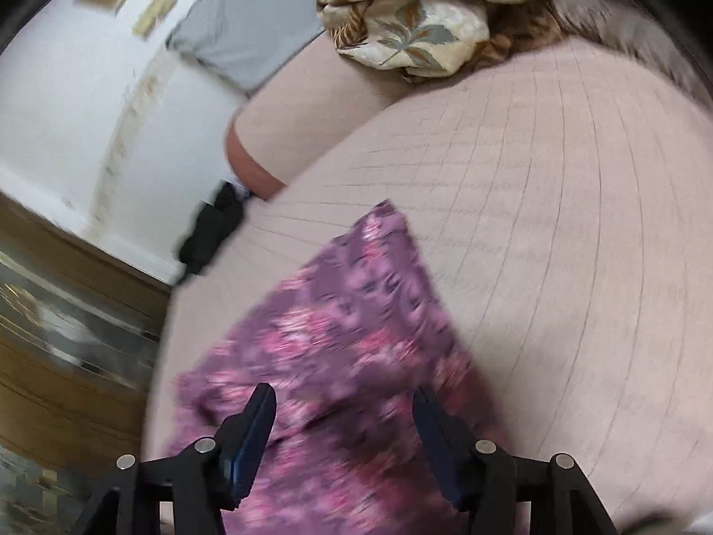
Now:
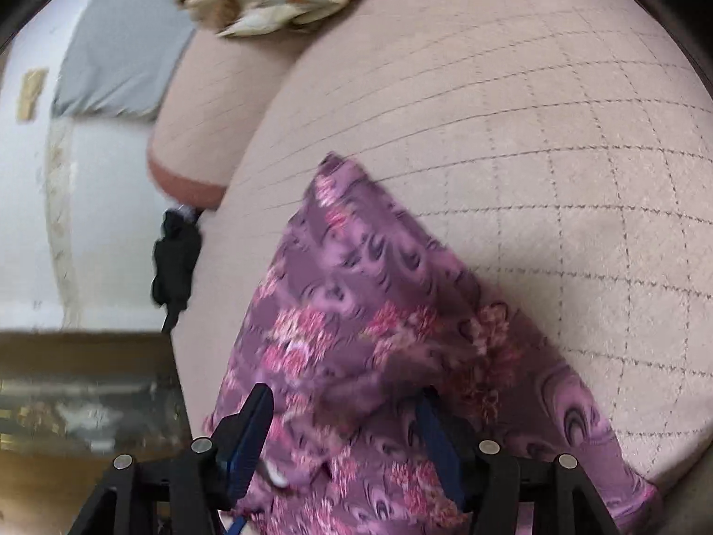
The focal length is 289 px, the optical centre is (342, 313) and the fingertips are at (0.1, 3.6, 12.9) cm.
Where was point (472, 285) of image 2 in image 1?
[449, 339]
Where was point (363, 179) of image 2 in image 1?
[403, 231]
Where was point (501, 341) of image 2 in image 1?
[456, 383]
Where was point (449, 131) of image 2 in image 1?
[483, 221]
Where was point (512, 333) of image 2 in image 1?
[466, 381]
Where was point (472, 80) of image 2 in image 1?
[519, 187]
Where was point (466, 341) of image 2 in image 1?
[430, 374]
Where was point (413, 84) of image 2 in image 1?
[473, 170]
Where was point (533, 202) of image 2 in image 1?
[520, 295]
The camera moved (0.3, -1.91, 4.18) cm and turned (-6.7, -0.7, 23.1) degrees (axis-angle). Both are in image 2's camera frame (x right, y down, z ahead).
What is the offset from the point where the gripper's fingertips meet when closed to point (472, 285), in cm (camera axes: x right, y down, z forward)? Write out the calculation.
In image 1: (449, 339)
Lens distortion: small
Without the rotation = (449, 339) rotated by (6.7, 0.7, -23.1) degrees = (448, 261)
Disparity in x = 448 - 472 = -24 px
Pixels from centre = 448 - 342 = 106 px
Depth = (focal length · move right - pixels from centre · move ahead) / disparity = (289 · 0.3 - 106 · 4.18) / (-24) = (86.7 - 443.08) / (-24) = -356.38 / (-24) = 14.8 cm
Right of the camera ≈ 7.2 cm
Down from the camera ≈ -1.5 cm
Offset = (right, down, depth) - fingertips = (7.2, -1.5, 14.8) - (0.1, 3.6, 12.9) = (7.1, -5.1, 1.9) cm
Between the fingers? no
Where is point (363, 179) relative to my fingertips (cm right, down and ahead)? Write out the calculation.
In image 1: (403, 231)
Lens distortion: small
Without the rotation = (403, 231) rotated by (6.7, 0.7, -23.1) degrees = (364, 174)
Disparity in y = 174 - 179 = -5 px, too small to triangulate
Depth by eye ≈ 21.2 cm
Right of the camera ≈ 1.7 cm
Down from the camera ≈ -10.7 cm
Offset = (right, down, depth) - fingertips = (1.7, -10.7, 21.2) - (0.1, 3.6, 12.9) = (1.6, -14.3, 8.3) cm
Between the fingers? no
